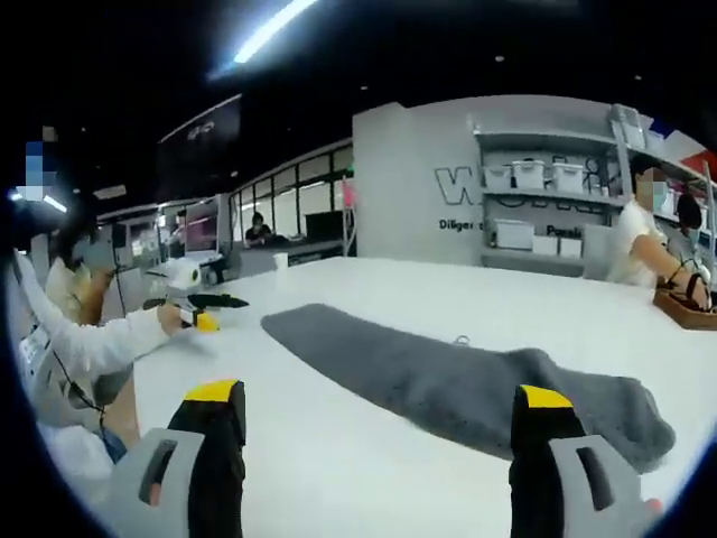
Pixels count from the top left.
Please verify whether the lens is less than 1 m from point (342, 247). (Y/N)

N

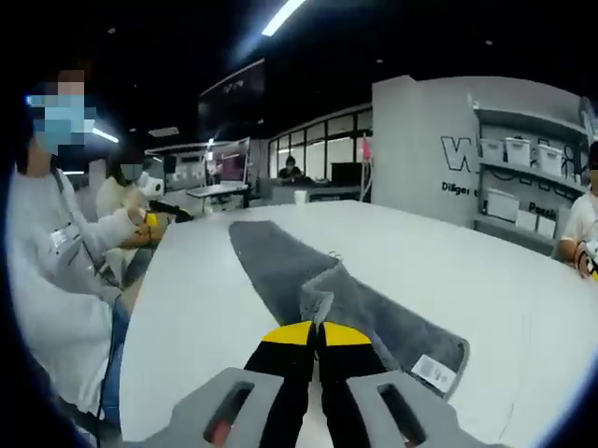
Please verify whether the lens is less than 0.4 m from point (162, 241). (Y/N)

N

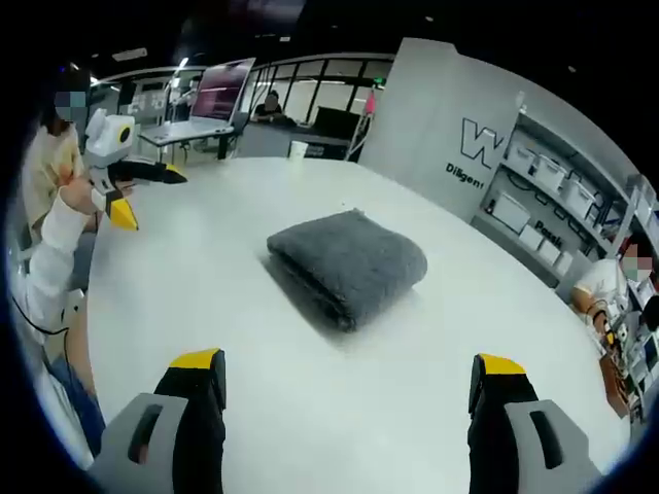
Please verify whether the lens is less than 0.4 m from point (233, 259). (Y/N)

Y

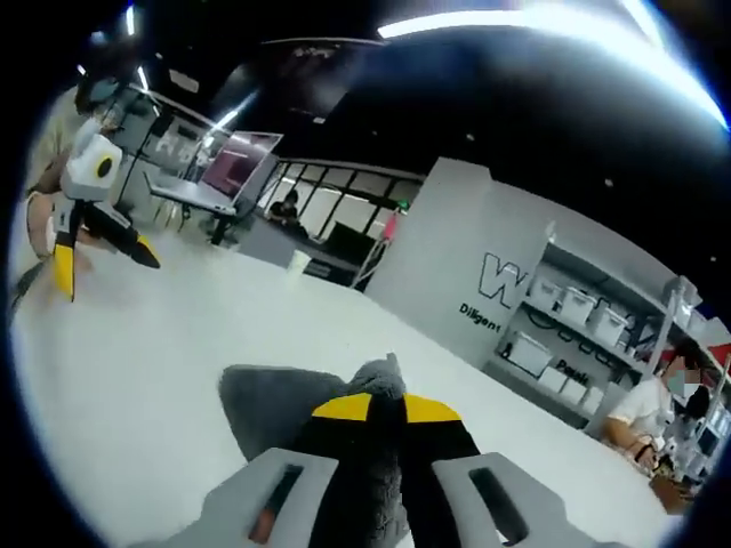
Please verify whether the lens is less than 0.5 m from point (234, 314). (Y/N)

Y

